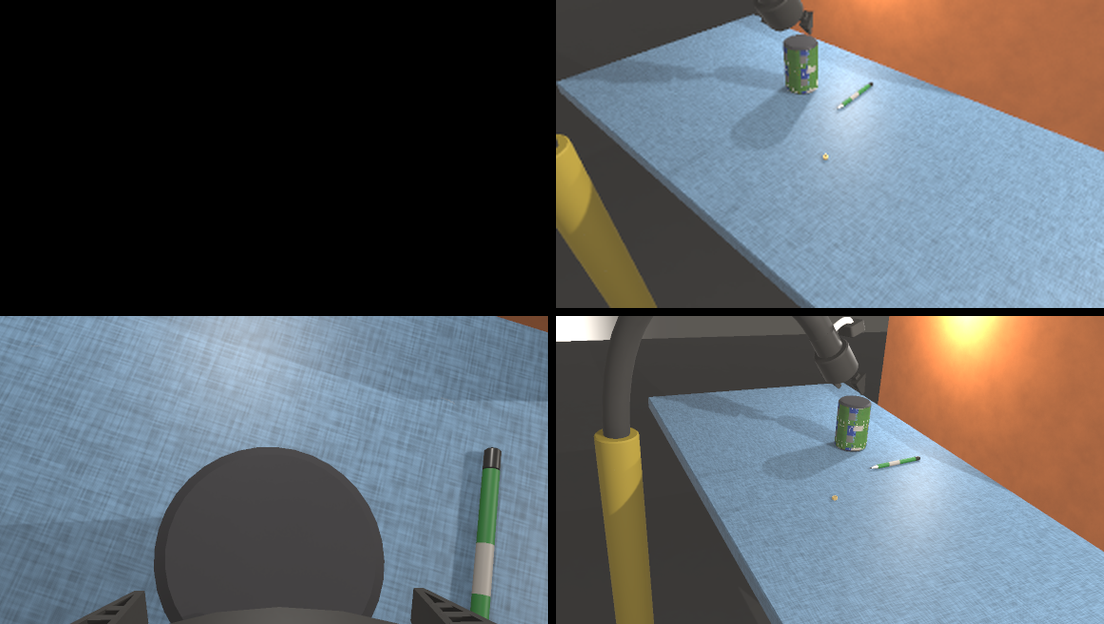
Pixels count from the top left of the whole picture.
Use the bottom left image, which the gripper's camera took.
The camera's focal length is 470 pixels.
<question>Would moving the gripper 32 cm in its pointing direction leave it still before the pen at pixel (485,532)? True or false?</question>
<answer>false</answer>
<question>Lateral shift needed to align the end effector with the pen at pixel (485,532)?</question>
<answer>Estimate: 11.6 cm to the right.</answer>
